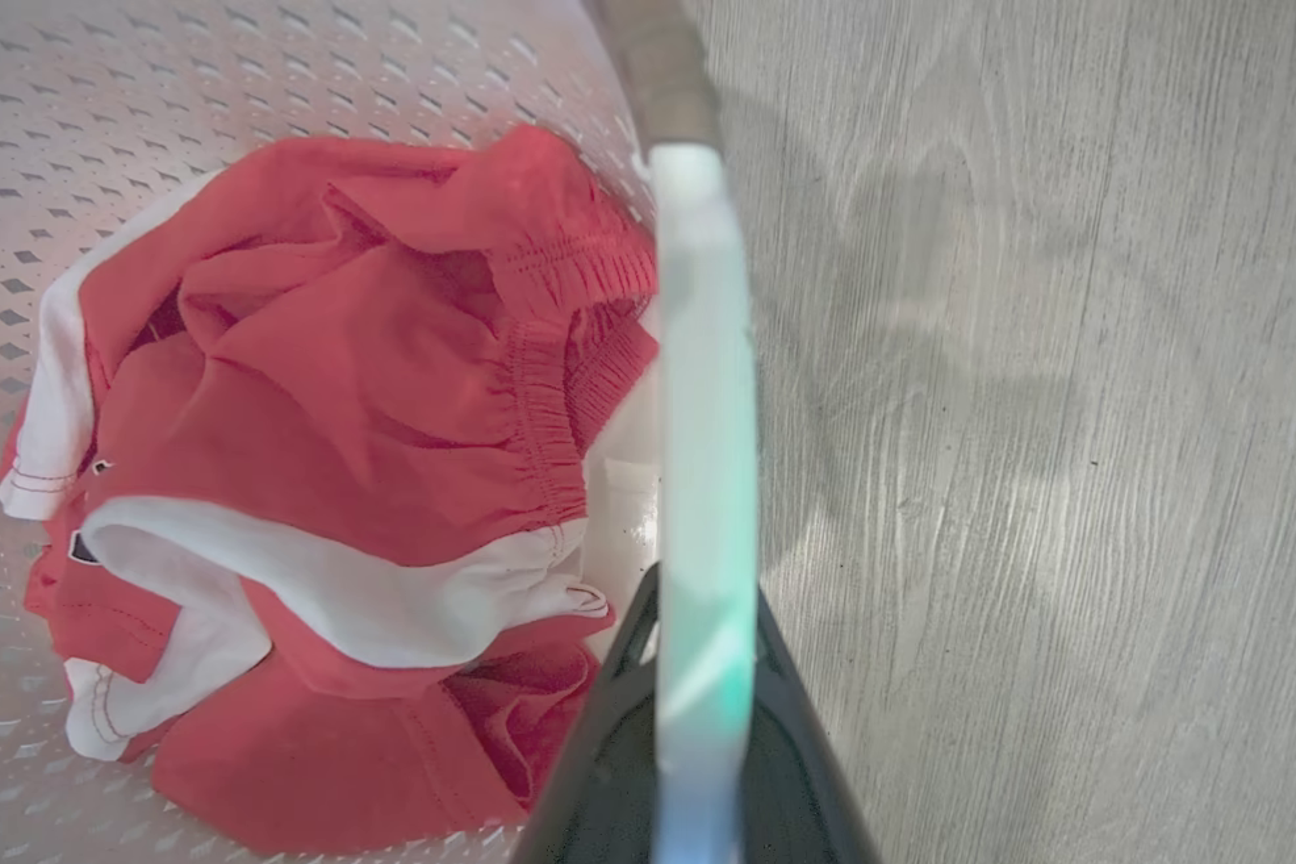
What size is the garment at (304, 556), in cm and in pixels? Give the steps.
True size ≈ 19.5 cm
Endpoints: (259, 847), (370, 142)
Size in the image = √((370 - 259)² + (847 - 142)²) = 714 px
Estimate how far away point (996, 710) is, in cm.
33.2
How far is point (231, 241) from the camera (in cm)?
17.5
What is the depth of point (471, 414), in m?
0.174
